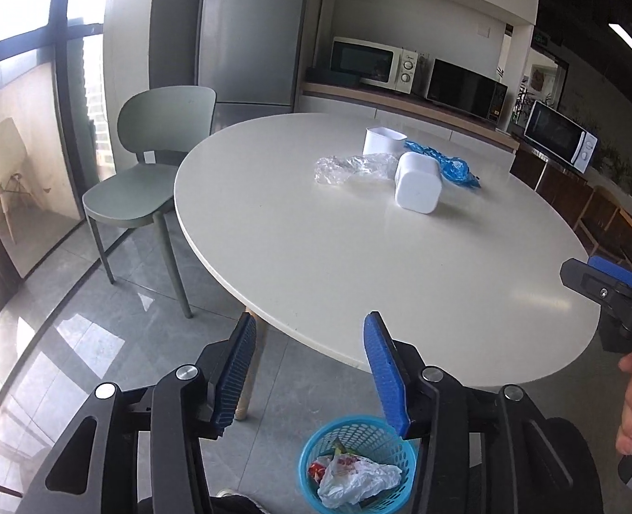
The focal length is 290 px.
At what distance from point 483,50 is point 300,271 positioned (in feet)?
6.523

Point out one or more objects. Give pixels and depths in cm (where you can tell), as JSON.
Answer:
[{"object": "fridge", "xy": [249, 42], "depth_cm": 100.5}, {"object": "round white table", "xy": [328, 260], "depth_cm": 25.3}, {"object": "upright white cup", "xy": [382, 140], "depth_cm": 40.3}, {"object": "blue plastic bag", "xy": [449, 165], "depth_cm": 45.8}, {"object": "crumpled clear plastic wrapper", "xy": [351, 167]}, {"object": "white plastic bag", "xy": [358, 478], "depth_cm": 47.6}]

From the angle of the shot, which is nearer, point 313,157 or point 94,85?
point 313,157

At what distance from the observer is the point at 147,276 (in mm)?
1110

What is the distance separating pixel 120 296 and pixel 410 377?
1.266 m

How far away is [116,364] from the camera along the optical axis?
78.1 cm

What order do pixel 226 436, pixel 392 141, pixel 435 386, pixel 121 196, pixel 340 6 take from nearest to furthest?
pixel 435 386 < pixel 392 141 < pixel 226 436 < pixel 121 196 < pixel 340 6

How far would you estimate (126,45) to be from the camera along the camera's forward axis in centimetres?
88.3

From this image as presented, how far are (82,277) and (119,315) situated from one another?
1.128 ft

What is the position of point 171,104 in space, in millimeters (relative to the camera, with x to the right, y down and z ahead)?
(-547, -576, 872)

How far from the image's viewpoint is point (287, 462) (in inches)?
26.16

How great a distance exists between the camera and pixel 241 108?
4.010 feet

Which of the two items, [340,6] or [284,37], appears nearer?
[284,37]

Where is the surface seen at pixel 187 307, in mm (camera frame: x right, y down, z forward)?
(-470, 189, 965)

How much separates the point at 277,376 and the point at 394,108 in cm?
125.4

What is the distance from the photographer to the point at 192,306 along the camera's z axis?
1.040 meters

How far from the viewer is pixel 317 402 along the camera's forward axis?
2.717 ft

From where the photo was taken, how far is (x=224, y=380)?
3.10 inches
